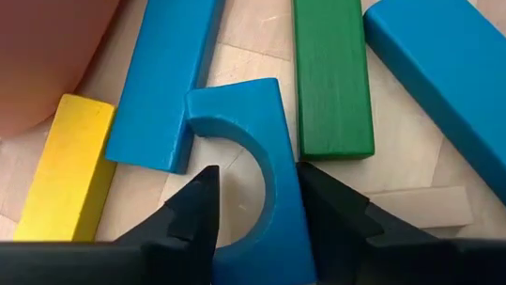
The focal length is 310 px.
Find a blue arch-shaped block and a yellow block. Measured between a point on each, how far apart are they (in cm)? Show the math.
Blue arch-shaped block: at (246, 113), depth ≈ 9.9 cm
Yellow block: at (64, 175), depth ≈ 11.8 cm
Difference in the image plane ≈ 7.4 cm
Depth difference = 11.8 - 9.9 = 1.9 cm
Straight-line distance = √(difference in the image plane² + depth difference²) = √(7.4² + 1.9²) = 7.6 cm
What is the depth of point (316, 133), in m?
0.105
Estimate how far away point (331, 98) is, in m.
0.107
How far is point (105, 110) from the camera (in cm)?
11.9
